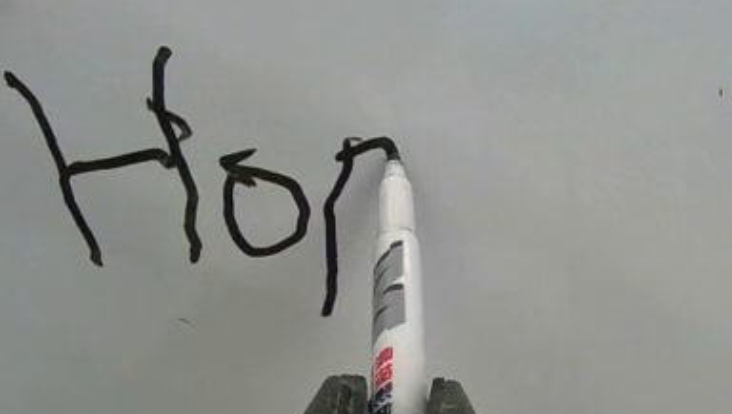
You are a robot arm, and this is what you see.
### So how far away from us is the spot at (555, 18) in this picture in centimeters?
The depth is 19.1 cm.

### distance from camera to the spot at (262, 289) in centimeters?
Its depth is about 22.3 cm.

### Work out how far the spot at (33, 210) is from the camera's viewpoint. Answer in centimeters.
It's about 21.0 cm away.

